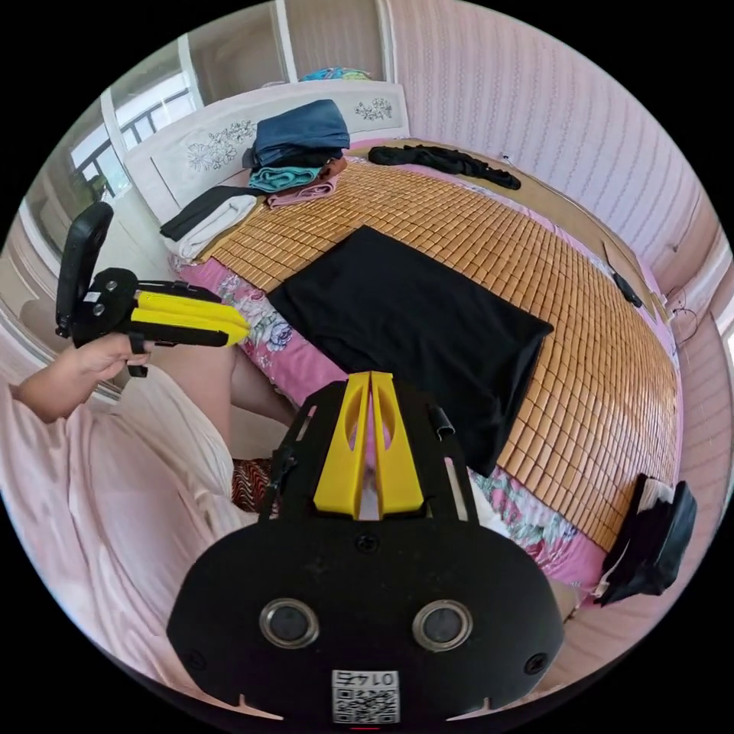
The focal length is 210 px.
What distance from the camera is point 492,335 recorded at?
0.35m

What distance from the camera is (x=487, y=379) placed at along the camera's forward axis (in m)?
0.32

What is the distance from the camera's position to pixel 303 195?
0.61 metres

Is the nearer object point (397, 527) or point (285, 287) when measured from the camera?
point (397, 527)

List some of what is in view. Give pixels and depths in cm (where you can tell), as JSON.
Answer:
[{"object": "black short sleeve", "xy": [413, 321], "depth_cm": 37.0}, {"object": "bamboo mat", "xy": [612, 359]}, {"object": "black garment", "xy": [443, 160]}]

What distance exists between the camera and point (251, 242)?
52.7 centimetres

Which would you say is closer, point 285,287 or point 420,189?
point 285,287

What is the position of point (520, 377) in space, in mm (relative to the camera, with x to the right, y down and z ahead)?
(261, 5, 307)

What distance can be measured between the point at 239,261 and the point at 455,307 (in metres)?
0.58

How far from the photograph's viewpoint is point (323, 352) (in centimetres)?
36.8

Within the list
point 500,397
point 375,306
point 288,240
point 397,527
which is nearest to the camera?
point 397,527

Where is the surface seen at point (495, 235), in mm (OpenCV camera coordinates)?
(387, -416, 492)

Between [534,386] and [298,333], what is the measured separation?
1.477 ft

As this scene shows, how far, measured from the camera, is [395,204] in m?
0.56

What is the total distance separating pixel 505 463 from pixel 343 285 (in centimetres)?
43.7

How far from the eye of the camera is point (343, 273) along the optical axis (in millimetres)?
422

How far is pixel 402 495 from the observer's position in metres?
0.06

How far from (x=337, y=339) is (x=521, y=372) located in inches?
12.84
